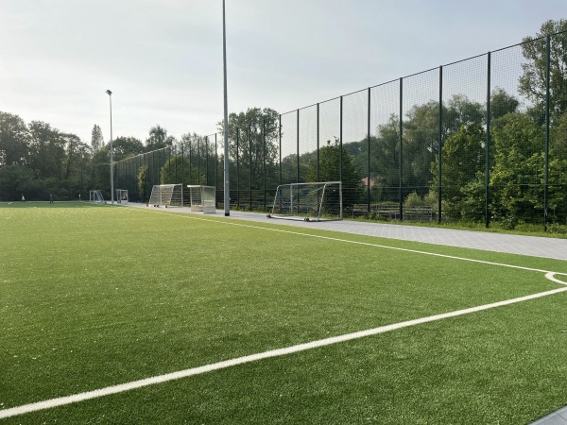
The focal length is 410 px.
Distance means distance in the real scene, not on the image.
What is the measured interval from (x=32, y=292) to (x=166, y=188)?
35701 mm

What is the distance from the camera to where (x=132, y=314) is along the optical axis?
404 centimetres

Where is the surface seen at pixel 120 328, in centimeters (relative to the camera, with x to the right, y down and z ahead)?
(-144, 102, 360)

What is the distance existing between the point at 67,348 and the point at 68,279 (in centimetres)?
292

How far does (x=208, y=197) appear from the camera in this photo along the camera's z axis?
87.4 ft

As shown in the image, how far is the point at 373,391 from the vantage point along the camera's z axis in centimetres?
245

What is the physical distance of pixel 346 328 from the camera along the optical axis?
3.60m

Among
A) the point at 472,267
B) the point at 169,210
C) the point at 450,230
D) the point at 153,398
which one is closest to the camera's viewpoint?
the point at 153,398

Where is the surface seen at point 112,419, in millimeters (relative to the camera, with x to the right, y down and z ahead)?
(-901, 1096, 2156)

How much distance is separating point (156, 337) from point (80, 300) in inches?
65.8

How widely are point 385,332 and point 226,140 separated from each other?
19802 mm

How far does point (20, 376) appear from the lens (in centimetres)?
265

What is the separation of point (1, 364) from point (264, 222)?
14686 mm

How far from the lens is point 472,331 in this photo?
3555 millimetres

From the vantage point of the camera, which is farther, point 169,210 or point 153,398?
point 169,210

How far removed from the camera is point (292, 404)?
90.6 inches

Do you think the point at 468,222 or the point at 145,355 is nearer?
the point at 145,355

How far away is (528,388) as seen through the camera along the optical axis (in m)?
2.51

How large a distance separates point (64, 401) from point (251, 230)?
11.1 meters

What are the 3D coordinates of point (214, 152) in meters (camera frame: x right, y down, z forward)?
(-5.83, -5.10, 34.72)

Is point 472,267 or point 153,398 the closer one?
point 153,398

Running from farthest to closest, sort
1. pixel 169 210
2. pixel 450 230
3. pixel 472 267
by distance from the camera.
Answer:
1. pixel 169 210
2. pixel 450 230
3. pixel 472 267

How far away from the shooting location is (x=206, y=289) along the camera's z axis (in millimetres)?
5074
